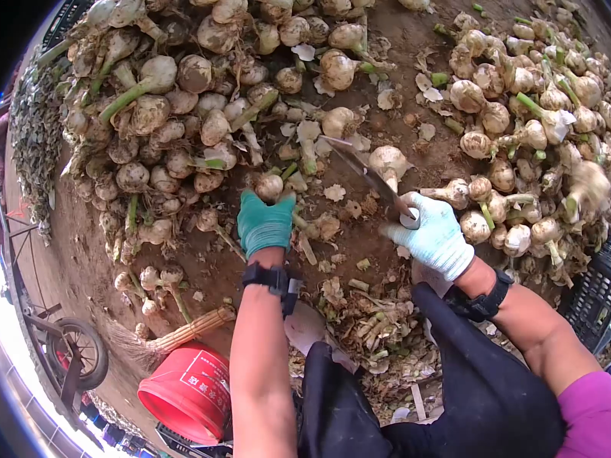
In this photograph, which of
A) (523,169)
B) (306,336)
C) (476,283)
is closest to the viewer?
(476,283)

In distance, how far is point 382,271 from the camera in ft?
1.337

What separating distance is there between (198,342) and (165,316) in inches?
4.94

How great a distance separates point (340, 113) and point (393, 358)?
1.693ft

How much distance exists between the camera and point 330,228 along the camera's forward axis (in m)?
0.389

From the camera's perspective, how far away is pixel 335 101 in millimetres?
334

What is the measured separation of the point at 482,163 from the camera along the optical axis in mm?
322

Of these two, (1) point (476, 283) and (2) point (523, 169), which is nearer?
(1) point (476, 283)

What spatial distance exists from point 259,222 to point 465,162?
0.353 m

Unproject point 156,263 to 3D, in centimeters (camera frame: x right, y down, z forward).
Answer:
(-38.4, 8.3, 51.1)

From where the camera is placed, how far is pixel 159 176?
334mm

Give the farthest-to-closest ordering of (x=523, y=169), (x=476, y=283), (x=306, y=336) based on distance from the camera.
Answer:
(x=306, y=336), (x=523, y=169), (x=476, y=283)

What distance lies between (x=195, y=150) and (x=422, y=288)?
0.398 meters

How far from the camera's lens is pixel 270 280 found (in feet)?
0.921

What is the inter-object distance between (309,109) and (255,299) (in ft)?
0.926

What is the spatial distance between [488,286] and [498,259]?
25.2 centimetres

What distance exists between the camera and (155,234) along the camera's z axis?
14.10 inches

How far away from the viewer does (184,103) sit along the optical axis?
10.21 inches

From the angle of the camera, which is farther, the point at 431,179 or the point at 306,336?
the point at 306,336

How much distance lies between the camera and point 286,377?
25.0 centimetres

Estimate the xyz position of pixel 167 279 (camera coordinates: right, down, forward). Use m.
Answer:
(-0.316, 0.109, 0.460)

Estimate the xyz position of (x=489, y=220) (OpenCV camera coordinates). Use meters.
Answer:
(0.297, -0.016, 0.297)

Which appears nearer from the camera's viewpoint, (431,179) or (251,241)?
(251,241)
